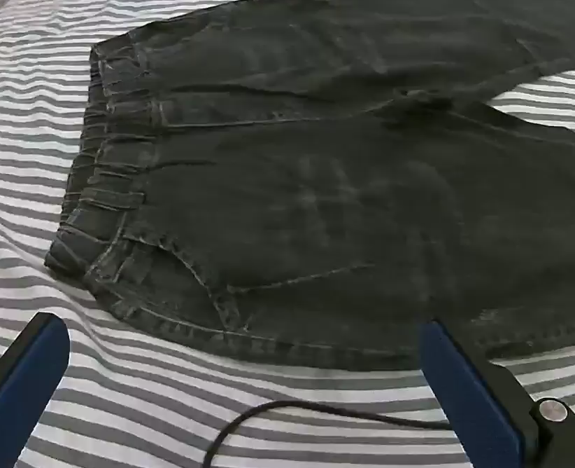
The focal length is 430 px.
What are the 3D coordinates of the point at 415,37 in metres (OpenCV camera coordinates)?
(0.151, -0.218, 0.439)

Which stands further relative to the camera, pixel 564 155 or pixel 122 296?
pixel 564 155

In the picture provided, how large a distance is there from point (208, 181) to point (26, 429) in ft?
0.91

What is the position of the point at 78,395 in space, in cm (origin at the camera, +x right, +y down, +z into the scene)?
(-10.9, 9.0, 20.1)

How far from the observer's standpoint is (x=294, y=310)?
0.976ft

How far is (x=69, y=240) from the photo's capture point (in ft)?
1.00

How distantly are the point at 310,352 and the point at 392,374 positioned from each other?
5.8 centimetres

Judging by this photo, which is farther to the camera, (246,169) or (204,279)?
(246,169)

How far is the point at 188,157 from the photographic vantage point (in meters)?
0.35

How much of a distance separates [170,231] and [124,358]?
0.11 metres

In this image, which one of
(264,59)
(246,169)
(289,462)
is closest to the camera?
(289,462)

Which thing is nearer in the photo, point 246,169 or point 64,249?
point 64,249

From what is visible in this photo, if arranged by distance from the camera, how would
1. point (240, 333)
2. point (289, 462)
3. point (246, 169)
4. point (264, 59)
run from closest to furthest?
point (289, 462) < point (240, 333) < point (246, 169) < point (264, 59)

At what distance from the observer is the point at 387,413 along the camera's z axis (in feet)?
0.85

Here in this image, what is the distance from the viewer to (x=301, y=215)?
32.7cm

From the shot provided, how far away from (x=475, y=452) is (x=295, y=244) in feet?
0.79

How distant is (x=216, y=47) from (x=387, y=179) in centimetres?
23.6

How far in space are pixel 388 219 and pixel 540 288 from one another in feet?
0.45

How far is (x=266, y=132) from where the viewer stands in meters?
0.37

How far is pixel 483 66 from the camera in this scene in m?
0.41

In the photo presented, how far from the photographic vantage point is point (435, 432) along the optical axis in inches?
9.71

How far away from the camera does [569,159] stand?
1.158ft

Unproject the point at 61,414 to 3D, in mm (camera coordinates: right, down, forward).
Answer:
(-114, 98, 190)
